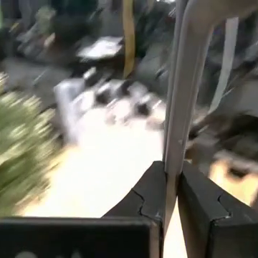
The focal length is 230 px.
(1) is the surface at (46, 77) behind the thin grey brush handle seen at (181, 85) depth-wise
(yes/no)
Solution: Yes
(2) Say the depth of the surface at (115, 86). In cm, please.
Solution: Depth: 47.1 centimeters.
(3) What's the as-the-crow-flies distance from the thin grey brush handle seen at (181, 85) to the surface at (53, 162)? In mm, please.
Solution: Around 253 millimeters, point to point.
